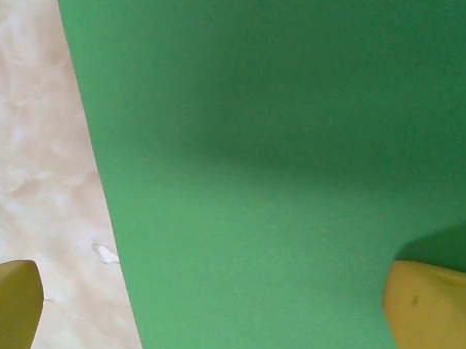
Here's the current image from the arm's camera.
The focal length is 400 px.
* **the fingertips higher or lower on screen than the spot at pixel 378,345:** higher
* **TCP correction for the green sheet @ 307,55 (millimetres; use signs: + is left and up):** -21, 47
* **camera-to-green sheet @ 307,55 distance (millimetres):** 93
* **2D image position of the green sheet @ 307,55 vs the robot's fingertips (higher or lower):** higher
